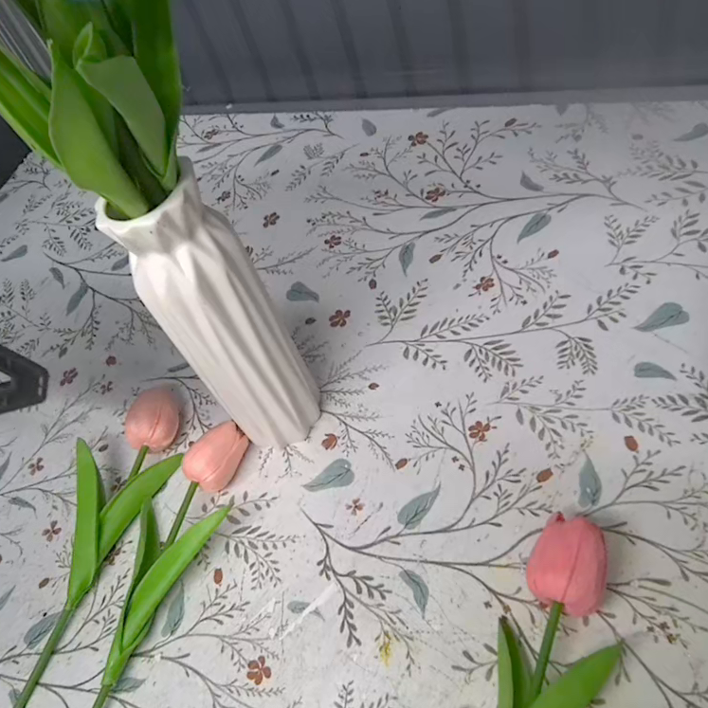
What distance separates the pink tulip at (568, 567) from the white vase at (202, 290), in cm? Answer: 21.7 centimeters.
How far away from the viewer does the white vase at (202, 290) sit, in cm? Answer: 32.1 centimeters.
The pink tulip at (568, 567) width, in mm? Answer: 35 millimeters.
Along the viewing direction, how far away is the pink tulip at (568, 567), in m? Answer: 0.298 meters.
